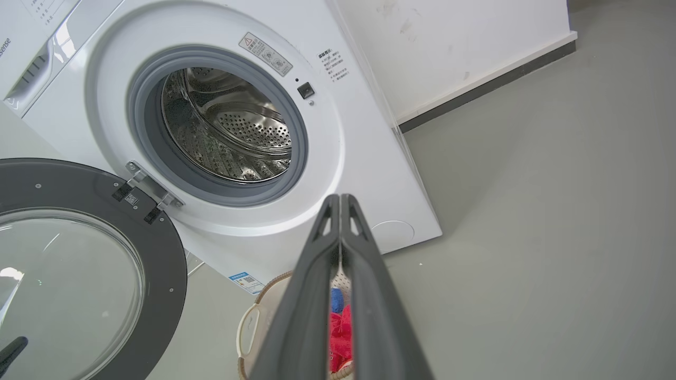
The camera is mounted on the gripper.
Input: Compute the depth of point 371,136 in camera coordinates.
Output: 18.4 inches.
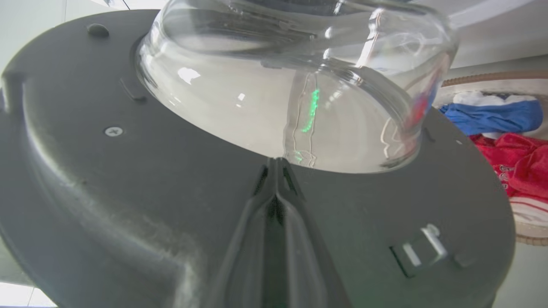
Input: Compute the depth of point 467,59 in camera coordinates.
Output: 14.9 inches.
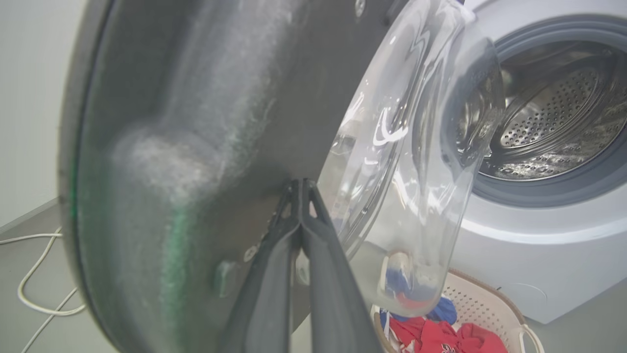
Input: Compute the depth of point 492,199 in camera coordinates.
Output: 19.5 inches.
